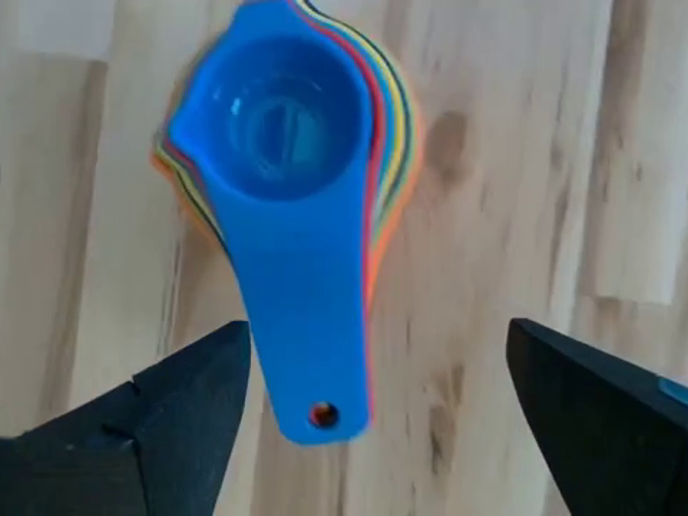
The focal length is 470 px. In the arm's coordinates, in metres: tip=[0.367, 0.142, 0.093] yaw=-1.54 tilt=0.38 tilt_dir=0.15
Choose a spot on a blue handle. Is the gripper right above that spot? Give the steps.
Blue handle: pixel (301, 364)
Spot straight below the gripper: (375, 304)
Error right in the picture ~ -0.024 m
Error up in the picture ~ -0.013 m
Picture right, in the arm's axes = (cos(yaw), sin(yaw)) = (cos(-1.54), sin(-1.54)) = (0.031, -1.000)
Picture up, in the arm's axes = (-sin(yaw), cos(yaw)) = (1.000, 0.031)
Move = error right * picture right + error up * picture up = -0.024 * (0.031, -1.000) + (-0.013) * (1.000, 0.031) = (-0.014, 0.024) m
New position = tip + move = (0.367, 0.142) + (-0.014, 0.024) = (0.353, 0.166) m
Length of the move = sqrt((-0.014)**2 + 0.024**2) = 0.028 m
Lined up (within 0.02 m)? 0.028 >= 0.02, so no
